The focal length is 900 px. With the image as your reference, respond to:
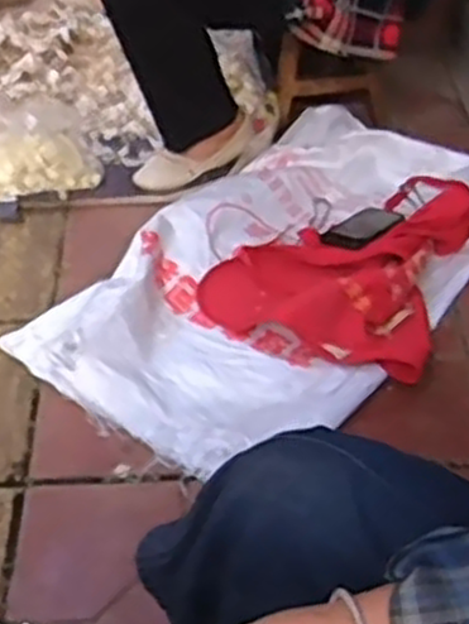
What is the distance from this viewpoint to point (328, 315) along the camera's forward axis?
126.8 cm

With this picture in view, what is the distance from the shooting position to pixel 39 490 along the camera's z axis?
3.699ft

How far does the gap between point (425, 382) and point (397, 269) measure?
17.9cm

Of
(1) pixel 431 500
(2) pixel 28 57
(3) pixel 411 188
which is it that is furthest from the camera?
(2) pixel 28 57

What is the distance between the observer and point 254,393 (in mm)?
1230

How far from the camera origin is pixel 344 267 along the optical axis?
139.4 centimetres

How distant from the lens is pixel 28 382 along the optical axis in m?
1.26

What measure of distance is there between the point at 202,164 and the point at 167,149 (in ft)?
0.21

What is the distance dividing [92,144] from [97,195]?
0.483 ft

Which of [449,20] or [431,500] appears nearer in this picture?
[431,500]

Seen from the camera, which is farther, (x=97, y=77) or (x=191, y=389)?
(x=97, y=77)

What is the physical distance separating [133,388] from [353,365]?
306 mm

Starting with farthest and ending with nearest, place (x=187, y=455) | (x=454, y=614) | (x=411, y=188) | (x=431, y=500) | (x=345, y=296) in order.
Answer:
1. (x=411, y=188)
2. (x=345, y=296)
3. (x=187, y=455)
4. (x=431, y=500)
5. (x=454, y=614)

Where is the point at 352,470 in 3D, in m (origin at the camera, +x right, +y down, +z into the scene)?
(0.069, 0.094, 0.524)

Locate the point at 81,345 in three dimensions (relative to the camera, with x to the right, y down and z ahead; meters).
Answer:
(-0.200, 0.046, 1.215)

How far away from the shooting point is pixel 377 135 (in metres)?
1.62

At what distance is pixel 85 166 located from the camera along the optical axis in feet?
5.35

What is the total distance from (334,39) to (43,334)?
2.210ft

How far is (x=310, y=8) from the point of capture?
145.4 cm

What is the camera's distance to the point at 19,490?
112.9 centimetres

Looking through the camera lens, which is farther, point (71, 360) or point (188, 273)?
point (188, 273)

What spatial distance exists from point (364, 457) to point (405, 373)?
72.6 centimetres

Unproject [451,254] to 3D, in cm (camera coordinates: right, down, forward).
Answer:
(34.9, -9.2, 144.6)
